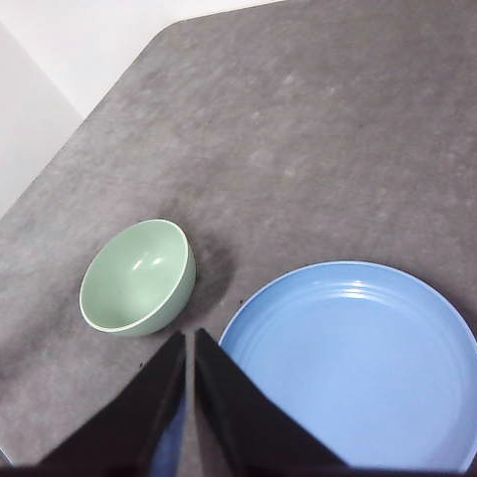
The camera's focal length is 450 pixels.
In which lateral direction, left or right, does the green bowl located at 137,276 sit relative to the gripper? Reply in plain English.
Relative to the end effector, the green bowl located at 137,276 falls on the left.
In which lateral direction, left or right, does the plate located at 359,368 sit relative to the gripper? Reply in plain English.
Relative to the end effector, the plate located at 359,368 falls on the right.
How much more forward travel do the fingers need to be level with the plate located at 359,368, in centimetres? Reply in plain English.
The gripper's remaining advance to be level with the plate located at 359,368 is 18.1 centimetres.
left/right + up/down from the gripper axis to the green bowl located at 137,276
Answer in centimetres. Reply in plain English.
Aligning the claw with the green bowl located at 137,276 in the gripper's own frame takes 6.1 centimetres to the left and 16.7 centimetres down.
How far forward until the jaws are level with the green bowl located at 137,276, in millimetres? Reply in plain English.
The approach-axis offset between the TCP and the green bowl located at 137,276 is 381 millimetres.
